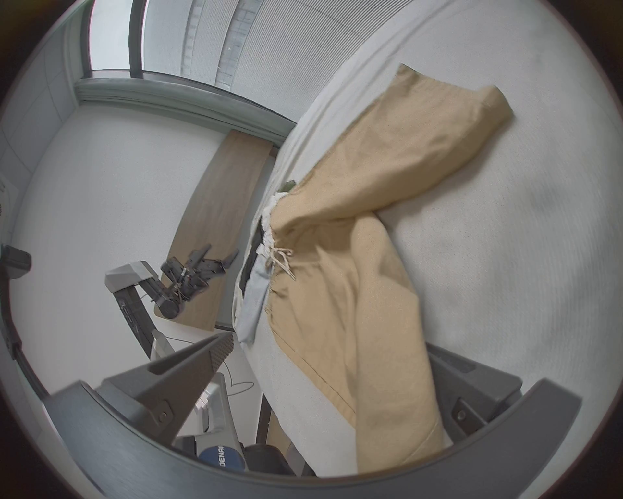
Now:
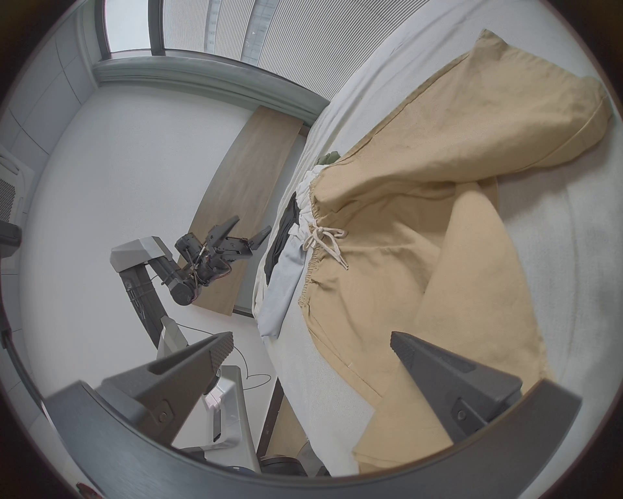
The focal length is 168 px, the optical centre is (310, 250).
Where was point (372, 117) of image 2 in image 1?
[319, 151]
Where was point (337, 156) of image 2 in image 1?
[293, 184]
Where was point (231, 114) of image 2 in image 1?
[206, 138]
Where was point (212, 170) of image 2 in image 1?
[188, 193]
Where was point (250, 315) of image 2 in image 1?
[231, 329]
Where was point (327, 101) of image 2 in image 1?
[293, 125]
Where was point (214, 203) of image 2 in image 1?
[191, 226]
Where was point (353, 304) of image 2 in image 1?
[296, 305]
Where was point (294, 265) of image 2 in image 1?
[262, 280]
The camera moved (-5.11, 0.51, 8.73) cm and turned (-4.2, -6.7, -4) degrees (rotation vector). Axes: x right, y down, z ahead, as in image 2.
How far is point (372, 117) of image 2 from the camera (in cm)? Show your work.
In image 1: (319, 151)
Lens distortion: too large to triangulate
Estimated depth ~ 31.4 cm
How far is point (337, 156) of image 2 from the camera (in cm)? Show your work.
In image 1: (293, 184)
Lens distortion: too large to triangulate
Estimated depth ~ 42.2 cm
